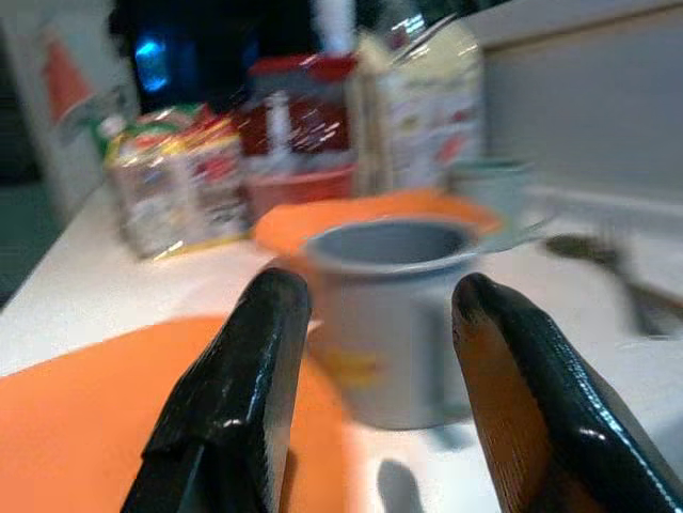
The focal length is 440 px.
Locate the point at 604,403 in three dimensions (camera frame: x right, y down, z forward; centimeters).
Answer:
(3.7, 2.1, 6.1)

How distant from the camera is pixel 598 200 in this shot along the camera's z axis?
437mm

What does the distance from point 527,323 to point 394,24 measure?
562 millimetres

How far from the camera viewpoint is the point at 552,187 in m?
0.49

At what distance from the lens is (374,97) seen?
1.566 ft

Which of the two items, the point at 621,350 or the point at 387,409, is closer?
the point at 387,409

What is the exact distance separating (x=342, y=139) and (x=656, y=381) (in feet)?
1.33

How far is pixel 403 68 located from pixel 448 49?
0.08 m

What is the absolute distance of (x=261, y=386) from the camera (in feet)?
0.20

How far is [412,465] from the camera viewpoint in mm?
173

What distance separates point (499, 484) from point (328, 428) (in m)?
0.11

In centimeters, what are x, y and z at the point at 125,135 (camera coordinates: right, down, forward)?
(-25.5, -14.1, 50.6)

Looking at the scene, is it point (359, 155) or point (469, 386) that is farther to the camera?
point (359, 155)

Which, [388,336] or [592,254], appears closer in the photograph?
[388,336]

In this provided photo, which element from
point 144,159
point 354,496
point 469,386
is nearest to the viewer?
point 469,386

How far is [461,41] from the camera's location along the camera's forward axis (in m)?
0.51

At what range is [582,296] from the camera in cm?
30.8

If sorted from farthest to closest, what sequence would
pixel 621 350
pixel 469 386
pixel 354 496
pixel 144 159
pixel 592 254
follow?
pixel 144 159
pixel 592 254
pixel 621 350
pixel 354 496
pixel 469 386

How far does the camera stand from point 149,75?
621mm

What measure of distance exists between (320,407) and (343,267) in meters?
0.07

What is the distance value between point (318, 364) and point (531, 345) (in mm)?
147

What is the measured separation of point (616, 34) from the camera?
39.7cm

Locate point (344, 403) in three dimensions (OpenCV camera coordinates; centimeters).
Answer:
(0.0, 6.7, 19.7)
